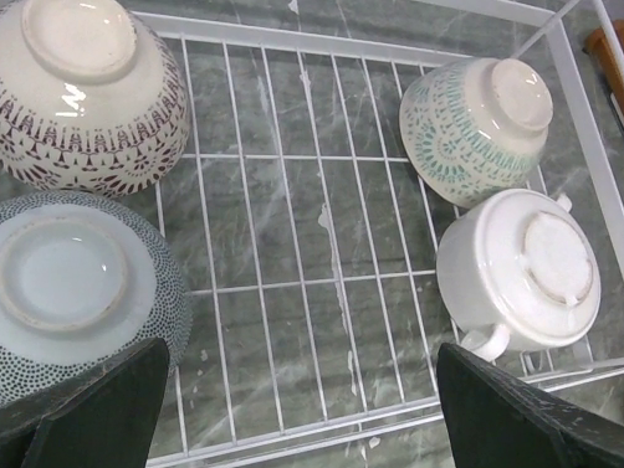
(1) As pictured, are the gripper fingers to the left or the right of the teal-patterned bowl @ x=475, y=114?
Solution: Left
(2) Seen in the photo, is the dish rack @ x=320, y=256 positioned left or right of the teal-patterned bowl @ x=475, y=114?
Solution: Left
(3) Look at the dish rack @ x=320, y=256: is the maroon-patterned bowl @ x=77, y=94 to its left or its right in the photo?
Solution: Left
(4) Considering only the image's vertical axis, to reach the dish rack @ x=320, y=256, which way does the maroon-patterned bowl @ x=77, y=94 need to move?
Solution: Down
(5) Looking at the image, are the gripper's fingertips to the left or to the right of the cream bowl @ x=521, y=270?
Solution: Left
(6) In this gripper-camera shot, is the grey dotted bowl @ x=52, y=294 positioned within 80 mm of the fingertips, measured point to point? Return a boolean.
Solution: False
